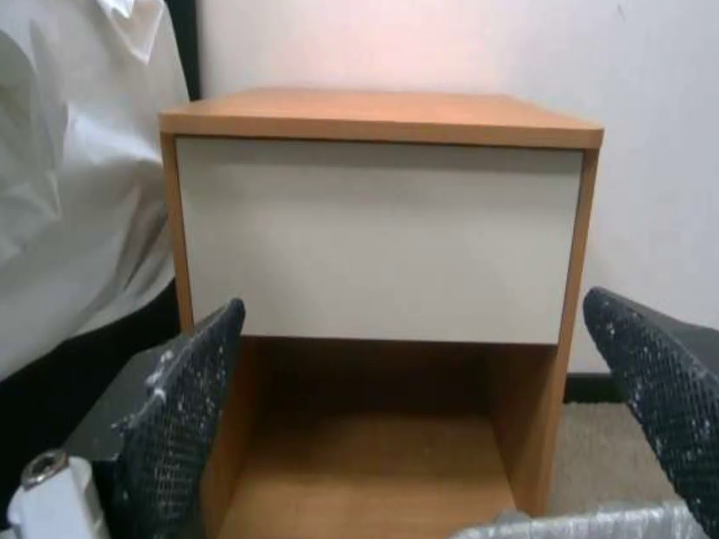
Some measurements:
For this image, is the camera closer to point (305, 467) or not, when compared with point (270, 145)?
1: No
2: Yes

1

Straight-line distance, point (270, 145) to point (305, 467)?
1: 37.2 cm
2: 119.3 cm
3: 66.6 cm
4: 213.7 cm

1

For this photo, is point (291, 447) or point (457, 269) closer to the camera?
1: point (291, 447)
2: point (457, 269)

2

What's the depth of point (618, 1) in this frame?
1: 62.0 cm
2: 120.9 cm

1

